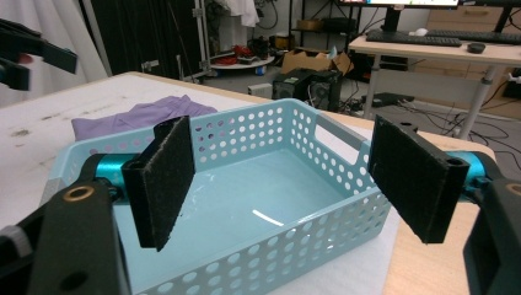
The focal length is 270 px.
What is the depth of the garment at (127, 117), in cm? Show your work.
Actual span ≈ 20.2 cm
Endpoints: (73, 129), (196, 103)
Span in the image = √((196 - 73)² + (129 - 103)²) = 126 px
Distance from the camera = focal length × actual span / span in the image = 270 × 20.2 / 126 = 43.3 cm
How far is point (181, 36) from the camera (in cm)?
222.8
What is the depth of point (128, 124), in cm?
45.2
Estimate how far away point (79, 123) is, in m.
0.431
